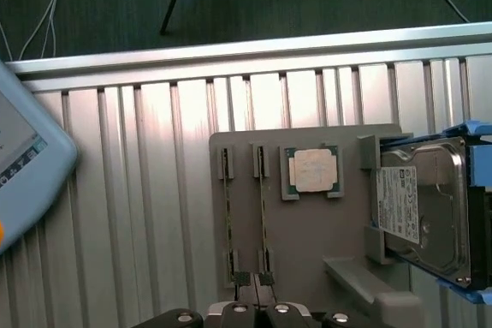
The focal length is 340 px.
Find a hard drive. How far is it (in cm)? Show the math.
Location: (435, 204)
Opposite edges: (436, 276), (439, 135)
Size in pixels = √((439 − 436)² + (276 − 135)²) = 141 px
Physical size ≈ 10.3 cm
Depth = focal length × physical size / size in pixels = 340 × 10.3 / 141 = 24.8 cm
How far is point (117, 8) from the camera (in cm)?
121.3
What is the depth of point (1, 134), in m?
0.338
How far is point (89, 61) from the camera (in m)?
0.367
